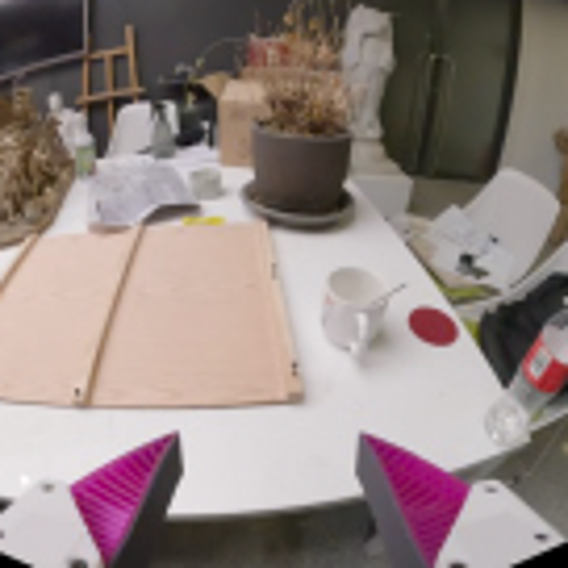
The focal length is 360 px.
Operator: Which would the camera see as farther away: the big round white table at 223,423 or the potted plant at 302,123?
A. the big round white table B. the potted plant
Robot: B
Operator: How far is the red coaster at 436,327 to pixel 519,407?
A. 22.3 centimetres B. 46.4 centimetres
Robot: A
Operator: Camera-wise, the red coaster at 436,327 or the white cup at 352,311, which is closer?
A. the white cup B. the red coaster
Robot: A
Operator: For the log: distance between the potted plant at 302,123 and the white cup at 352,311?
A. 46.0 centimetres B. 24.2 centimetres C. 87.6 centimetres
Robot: A
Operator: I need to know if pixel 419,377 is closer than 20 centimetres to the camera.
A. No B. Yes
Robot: A
